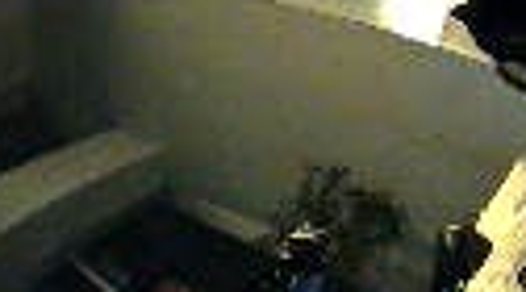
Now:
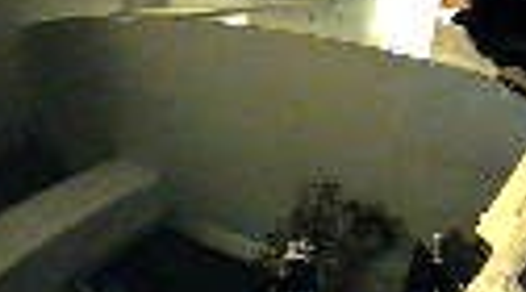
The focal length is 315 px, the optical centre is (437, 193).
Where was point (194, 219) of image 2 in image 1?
[193, 194]
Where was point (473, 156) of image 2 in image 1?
[480, 144]
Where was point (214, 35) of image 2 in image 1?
[224, 7]
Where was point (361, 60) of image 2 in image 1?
[371, 41]
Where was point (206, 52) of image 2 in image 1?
[215, 24]
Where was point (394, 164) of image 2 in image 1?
[404, 151]
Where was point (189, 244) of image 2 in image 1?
[186, 220]
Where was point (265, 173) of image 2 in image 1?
[269, 151]
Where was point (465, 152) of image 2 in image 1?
[477, 142]
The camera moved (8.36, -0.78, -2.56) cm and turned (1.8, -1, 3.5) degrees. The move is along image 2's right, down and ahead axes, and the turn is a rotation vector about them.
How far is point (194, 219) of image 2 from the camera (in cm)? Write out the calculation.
Same point in image 1: (193, 194)
Lens distortion: too large to triangulate
Estimated depth ≈ 239.7 cm
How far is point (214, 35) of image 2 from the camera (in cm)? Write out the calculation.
Same point in image 1: (224, 7)
Lens distortion: too large to triangulate
Estimated depth ≈ 169.4 cm
